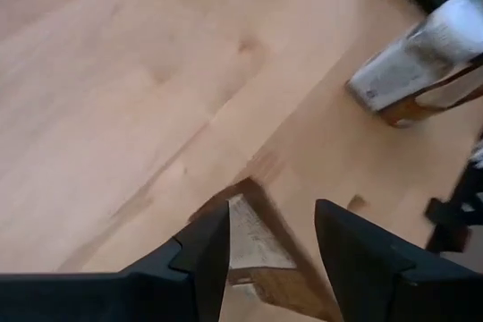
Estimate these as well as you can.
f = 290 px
**Question:** How far should the hand move laterally to line up with the white-capped jar at (423, 54)?
**Answer:** right: 4.9 inches

**Question:** How far ahead of your fingertips is the white-capped jar at (423, 54), counting only the way the gripper faces?
**Answer:** 5.2 inches

